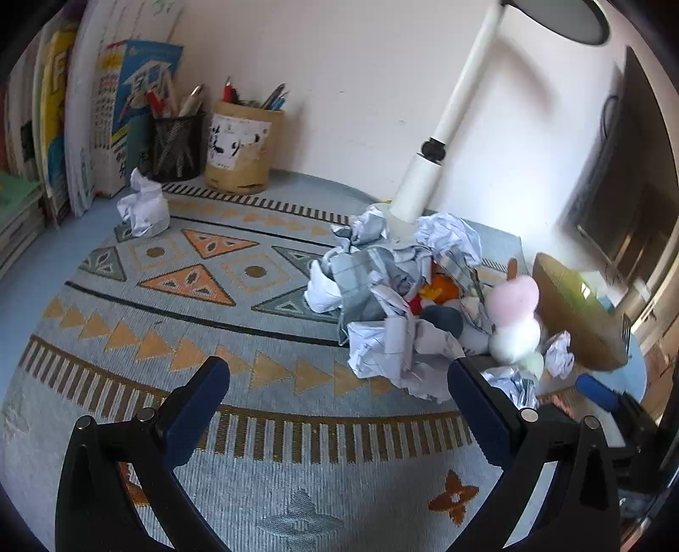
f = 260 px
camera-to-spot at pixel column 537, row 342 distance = 182 mm
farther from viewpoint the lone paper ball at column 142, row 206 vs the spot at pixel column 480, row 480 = the lone paper ball at column 142, row 206
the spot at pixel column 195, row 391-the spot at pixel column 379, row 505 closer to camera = the spot at pixel column 195, row 391
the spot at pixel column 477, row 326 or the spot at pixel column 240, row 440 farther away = the spot at pixel column 477, row 326
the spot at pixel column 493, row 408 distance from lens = 66 mm
